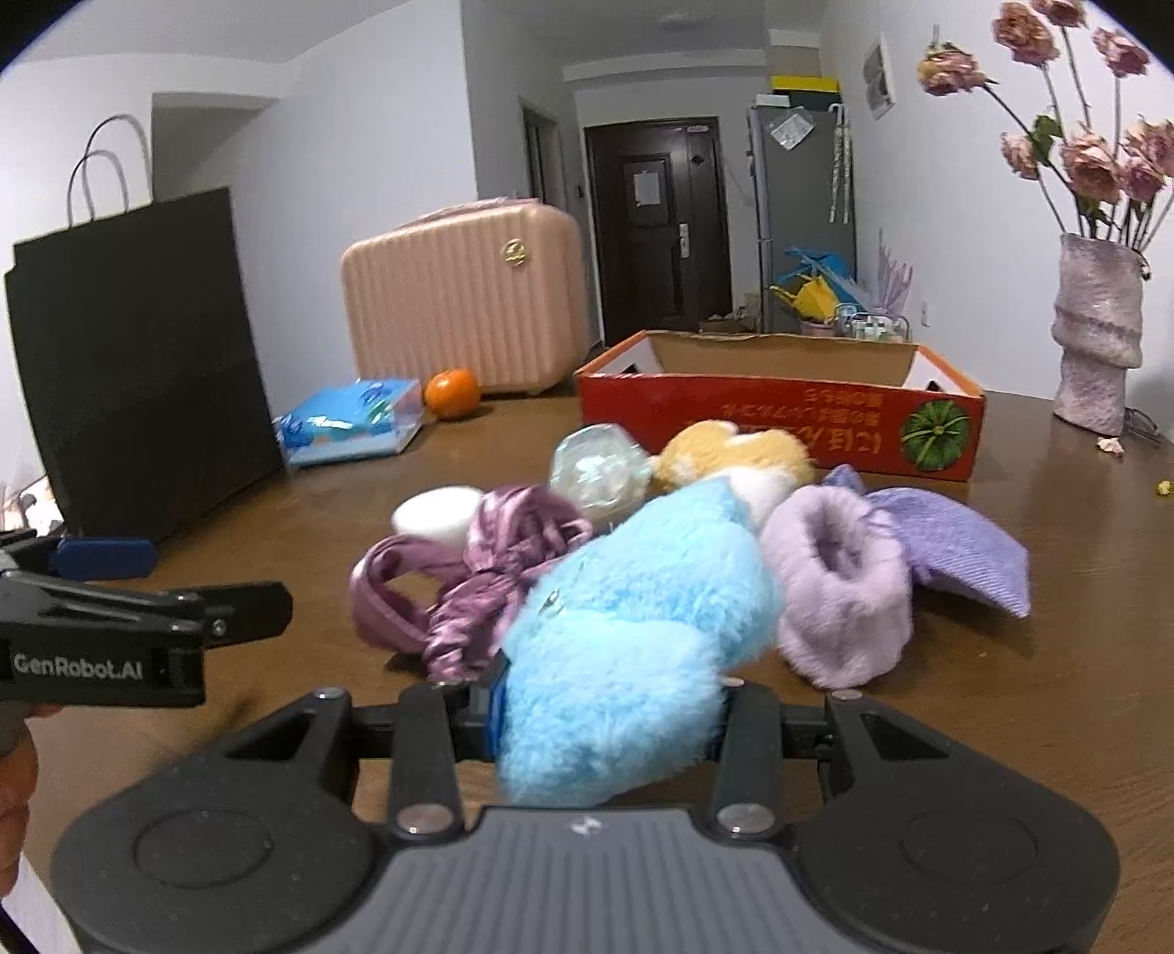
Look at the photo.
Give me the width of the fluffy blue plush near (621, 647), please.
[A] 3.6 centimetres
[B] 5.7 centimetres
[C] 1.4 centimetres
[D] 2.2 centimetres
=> B
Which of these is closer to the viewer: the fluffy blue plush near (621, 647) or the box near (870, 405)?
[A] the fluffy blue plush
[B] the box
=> A
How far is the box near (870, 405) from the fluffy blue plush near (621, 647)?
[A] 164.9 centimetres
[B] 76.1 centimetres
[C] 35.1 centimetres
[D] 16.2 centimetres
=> C
